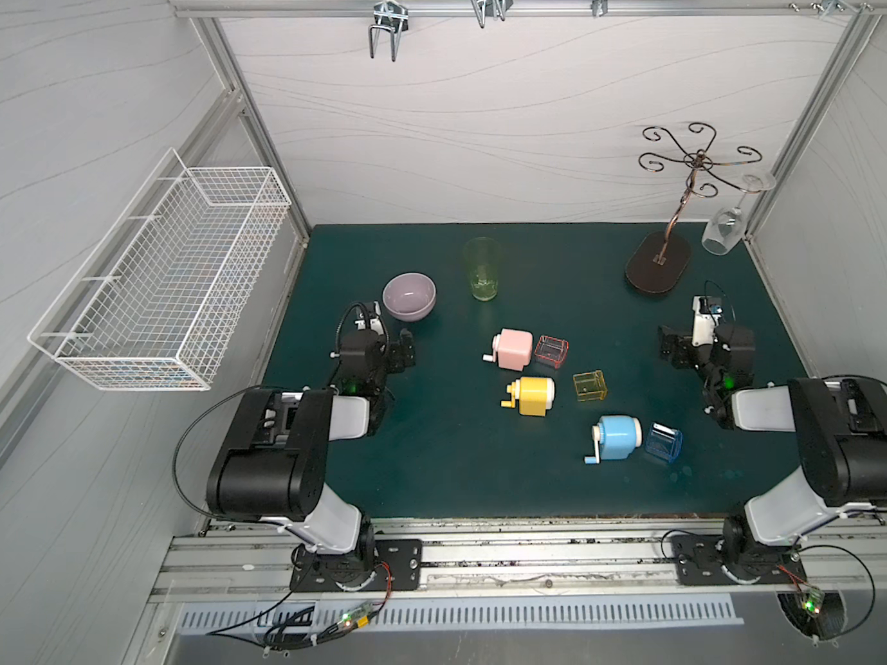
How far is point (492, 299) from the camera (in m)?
1.085
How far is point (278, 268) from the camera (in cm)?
117.1
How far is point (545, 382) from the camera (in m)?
0.869
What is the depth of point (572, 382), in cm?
93.5
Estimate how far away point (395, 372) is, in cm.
88.6
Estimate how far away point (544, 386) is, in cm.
85.9
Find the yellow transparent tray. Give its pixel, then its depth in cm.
(594, 383), 96.6 cm
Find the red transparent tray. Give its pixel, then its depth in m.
(553, 354), 0.995 m
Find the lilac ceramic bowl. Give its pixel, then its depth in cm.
(410, 296), 104.7 cm
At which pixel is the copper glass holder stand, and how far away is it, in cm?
(661, 260), 114.4 cm
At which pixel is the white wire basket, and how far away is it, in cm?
(190, 252), 75.6 cm
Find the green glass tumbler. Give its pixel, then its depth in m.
(484, 269), 1.015 m
